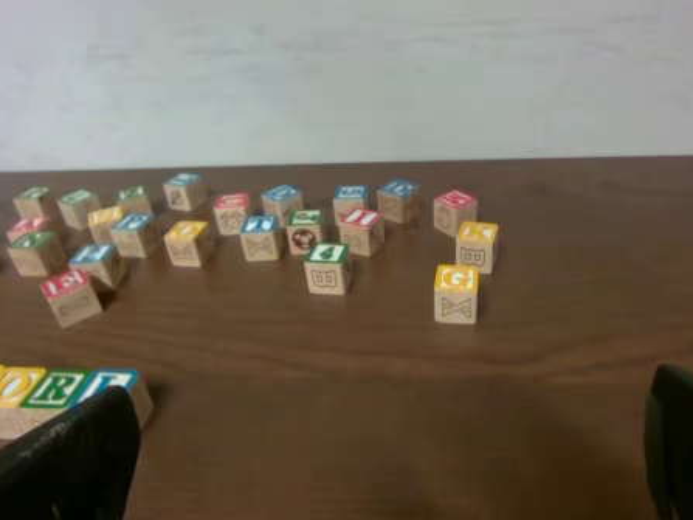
I'm wondering whether the wooden block at <458, 278> is less wide than 6.4 cm. True or false?

True

Range to the wooden block at <458, 278>, in centimeters?

It's roughly 35.6 cm from the lens.

How long is the wooden block at <458, 278> from one end to the other, in centimeters?

Somewhere around 4.1 cm.

